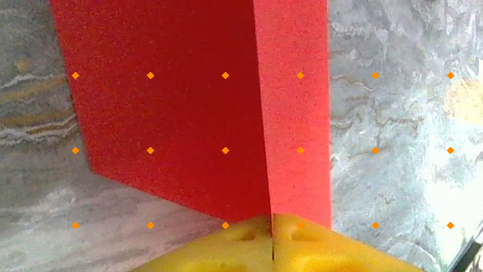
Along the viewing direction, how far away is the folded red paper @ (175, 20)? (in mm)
It's roughly 72mm from the lens.
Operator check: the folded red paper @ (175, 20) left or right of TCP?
I'd say left.
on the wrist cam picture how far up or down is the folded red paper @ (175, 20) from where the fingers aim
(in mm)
Go 50mm up.
